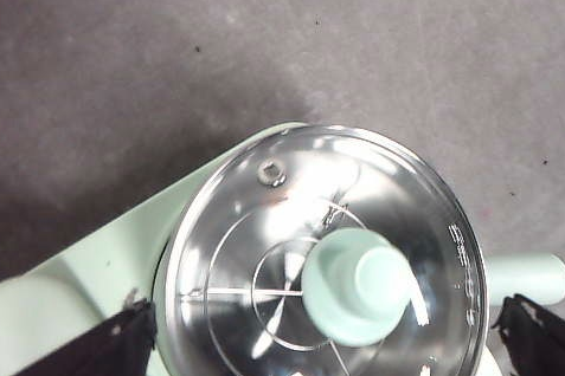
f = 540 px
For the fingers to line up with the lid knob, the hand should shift one centimetre right.
